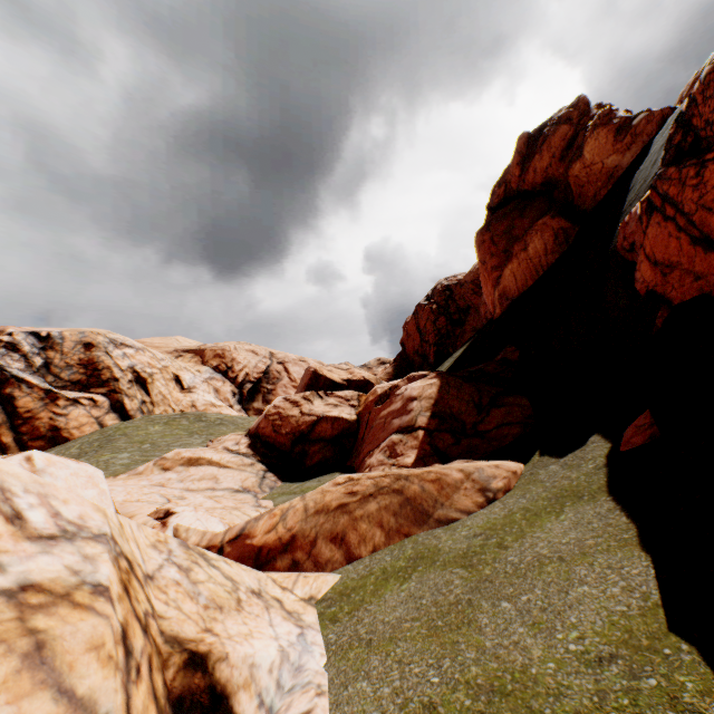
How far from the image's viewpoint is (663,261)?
8125mm

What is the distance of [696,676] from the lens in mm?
3188

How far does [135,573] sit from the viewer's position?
11.8 ft

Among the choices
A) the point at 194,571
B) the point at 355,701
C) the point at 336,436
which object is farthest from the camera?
the point at 336,436

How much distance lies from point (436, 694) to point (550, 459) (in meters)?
6.21

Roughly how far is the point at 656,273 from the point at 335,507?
928 centimetres

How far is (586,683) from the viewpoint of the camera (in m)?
3.48

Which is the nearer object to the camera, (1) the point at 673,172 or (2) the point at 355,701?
(2) the point at 355,701

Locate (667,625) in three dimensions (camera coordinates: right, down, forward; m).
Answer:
(3.25, 2.81, 3.74)

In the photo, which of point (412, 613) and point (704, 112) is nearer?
point (412, 613)

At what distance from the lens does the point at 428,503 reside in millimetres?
8023

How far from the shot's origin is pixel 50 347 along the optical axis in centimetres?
3750

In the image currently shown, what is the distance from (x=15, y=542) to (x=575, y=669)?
513 centimetres

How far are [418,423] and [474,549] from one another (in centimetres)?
709

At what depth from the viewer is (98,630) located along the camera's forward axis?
2.34 metres

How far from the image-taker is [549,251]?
65.5 feet

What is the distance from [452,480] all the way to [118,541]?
22.1ft

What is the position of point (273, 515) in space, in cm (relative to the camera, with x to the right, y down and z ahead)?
(-198, 379, 850)

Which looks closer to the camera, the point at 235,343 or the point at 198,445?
the point at 198,445

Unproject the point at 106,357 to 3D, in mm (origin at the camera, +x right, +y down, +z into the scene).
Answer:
(-28019, 62, 39938)

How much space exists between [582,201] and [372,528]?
19.6 metres

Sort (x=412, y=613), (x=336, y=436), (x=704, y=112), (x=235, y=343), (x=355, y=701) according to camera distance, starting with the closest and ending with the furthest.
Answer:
(x=355, y=701)
(x=412, y=613)
(x=704, y=112)
(x=336, y=436)
(x=235, y=343)

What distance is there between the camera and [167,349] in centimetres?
6291
